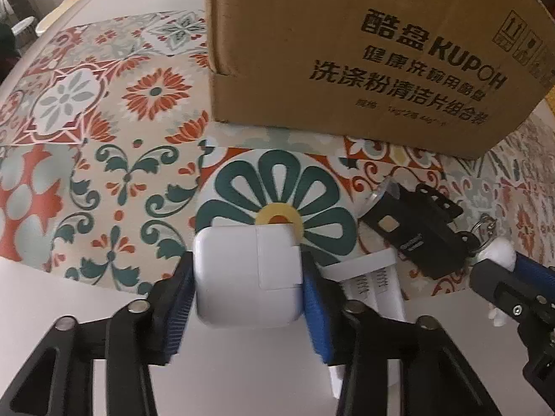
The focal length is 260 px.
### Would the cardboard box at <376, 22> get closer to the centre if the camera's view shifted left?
no

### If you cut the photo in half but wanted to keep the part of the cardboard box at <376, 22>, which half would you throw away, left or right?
left

